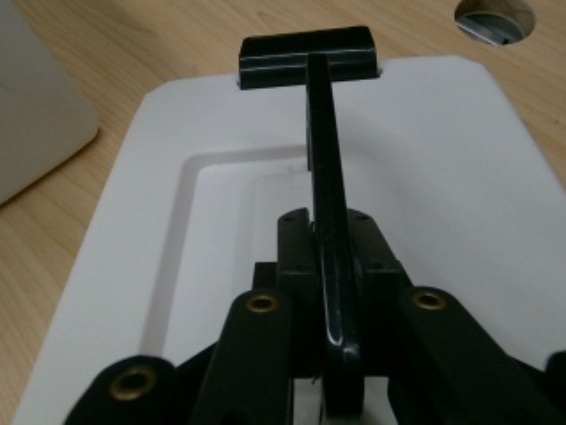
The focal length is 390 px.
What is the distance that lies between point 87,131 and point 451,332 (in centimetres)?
23.0

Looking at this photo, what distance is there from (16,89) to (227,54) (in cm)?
12.6

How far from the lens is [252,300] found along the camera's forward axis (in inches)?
2.81

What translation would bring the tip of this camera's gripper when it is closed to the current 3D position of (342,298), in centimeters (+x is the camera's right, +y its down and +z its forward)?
(0.0, 1.1, -3.6)

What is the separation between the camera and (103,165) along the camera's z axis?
0.231 metres

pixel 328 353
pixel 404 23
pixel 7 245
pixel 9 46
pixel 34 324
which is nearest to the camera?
pixel 328 353

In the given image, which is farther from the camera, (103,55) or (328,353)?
(103,55)

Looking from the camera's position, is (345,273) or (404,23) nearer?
(345,273)

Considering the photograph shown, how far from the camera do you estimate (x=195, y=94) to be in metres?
0.223

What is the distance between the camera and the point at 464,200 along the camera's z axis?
6.81 inches

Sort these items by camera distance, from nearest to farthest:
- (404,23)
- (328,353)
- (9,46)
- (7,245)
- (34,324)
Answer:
(328,353) → (9,46) → (34,324) → (7,245) → (404,23)

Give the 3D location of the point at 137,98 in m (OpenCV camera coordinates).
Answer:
(-0.094, -0.074, 0.251)

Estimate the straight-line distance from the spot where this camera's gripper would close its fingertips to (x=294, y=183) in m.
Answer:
0.084

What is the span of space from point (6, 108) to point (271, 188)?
0.438 ft

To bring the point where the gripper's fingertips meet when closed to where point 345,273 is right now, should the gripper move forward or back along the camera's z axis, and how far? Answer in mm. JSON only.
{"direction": "back", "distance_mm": 33}

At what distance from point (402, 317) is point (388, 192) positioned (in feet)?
0.400

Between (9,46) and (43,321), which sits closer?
(9,46)

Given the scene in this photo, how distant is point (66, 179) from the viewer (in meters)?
0.230

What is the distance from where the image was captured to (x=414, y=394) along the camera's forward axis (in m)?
0.061

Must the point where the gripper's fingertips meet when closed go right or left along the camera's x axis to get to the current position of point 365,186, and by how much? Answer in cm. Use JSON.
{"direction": "right", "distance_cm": 2.8}

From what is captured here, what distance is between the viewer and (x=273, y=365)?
5.5 cm

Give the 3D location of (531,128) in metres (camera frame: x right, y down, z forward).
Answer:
(0.139, -0.047, 0.211)

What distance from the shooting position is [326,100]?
0.391 feet

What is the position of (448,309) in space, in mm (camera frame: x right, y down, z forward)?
(29, 17, 66)

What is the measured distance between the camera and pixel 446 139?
0.623 ft

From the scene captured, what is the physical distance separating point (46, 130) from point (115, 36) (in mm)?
108

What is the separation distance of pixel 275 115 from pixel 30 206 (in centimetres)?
15.1
